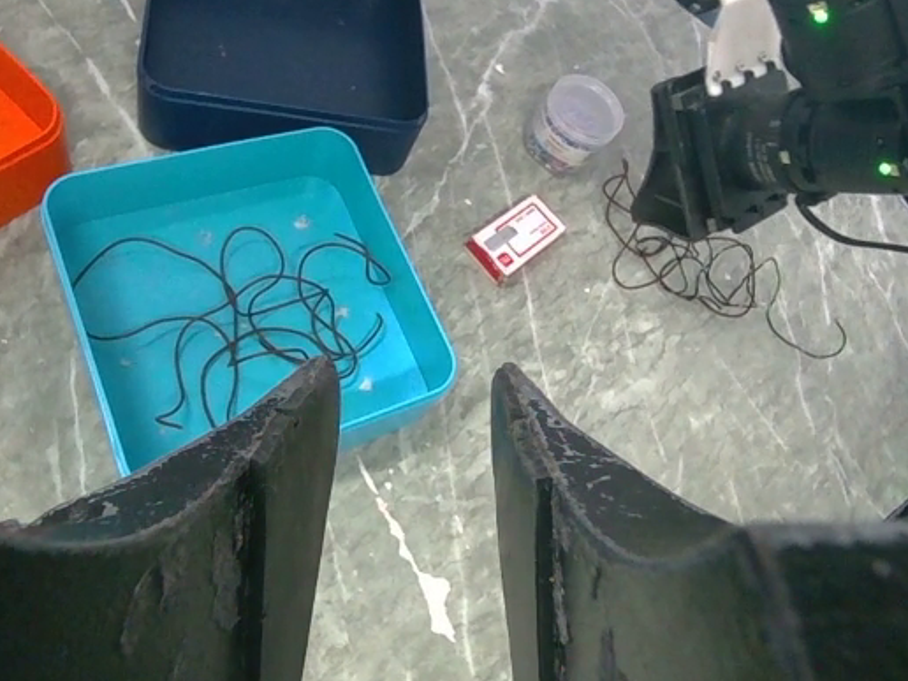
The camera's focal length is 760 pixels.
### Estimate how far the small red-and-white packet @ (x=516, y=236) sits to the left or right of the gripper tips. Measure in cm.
5 cm right, roughly.

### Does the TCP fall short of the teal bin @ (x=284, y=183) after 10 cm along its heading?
Yes

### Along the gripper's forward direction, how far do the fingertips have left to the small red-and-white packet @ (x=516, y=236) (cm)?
Approx. 28 cm.

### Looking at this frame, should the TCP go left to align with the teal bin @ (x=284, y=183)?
Yes

